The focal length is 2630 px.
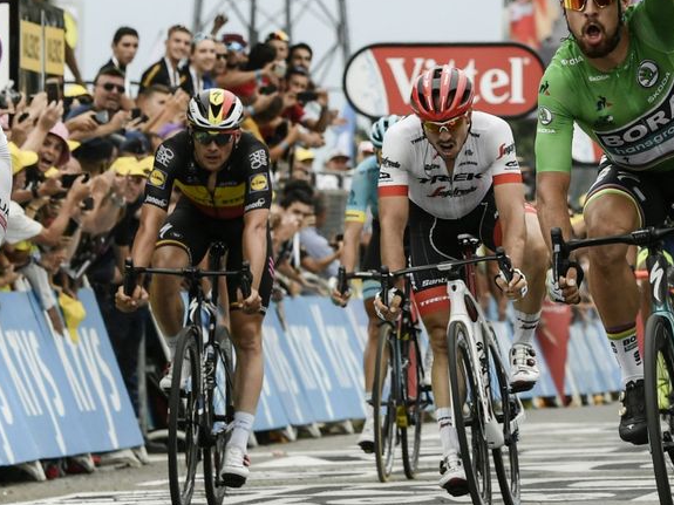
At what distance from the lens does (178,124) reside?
1878 cm

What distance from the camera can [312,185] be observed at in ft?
73.7

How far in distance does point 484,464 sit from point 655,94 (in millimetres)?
2865

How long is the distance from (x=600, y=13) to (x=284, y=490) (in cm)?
558

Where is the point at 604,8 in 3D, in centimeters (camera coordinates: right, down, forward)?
(97, -89, 950)

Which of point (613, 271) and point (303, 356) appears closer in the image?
point (613, 271)

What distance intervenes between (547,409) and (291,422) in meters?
8.49

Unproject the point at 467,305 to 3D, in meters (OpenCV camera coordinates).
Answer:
(0.61, 0.25, 12.41)

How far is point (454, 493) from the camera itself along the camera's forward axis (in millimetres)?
12228

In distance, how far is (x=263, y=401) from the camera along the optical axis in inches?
789

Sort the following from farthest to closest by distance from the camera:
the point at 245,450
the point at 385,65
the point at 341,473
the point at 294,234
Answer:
the point at 385,65 → the point at 294,234 → the point at 341,473 → the point at 245,450

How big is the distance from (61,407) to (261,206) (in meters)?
3.74

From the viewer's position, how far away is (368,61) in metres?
28.6

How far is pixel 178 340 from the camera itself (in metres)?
12.7

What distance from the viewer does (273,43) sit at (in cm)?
2193

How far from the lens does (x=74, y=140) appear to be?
57.0 feet

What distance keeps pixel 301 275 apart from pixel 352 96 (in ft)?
21.4

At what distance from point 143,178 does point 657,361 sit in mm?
9124

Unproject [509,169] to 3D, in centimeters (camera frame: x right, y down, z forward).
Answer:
(84, -41, 1283)

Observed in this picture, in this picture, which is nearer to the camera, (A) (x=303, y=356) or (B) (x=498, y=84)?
(A) (x=303, y=356)

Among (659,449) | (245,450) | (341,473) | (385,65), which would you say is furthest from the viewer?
(385,65)

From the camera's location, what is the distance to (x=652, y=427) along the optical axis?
8306mm

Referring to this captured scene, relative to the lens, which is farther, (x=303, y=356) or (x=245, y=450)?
(x=303, y=356)
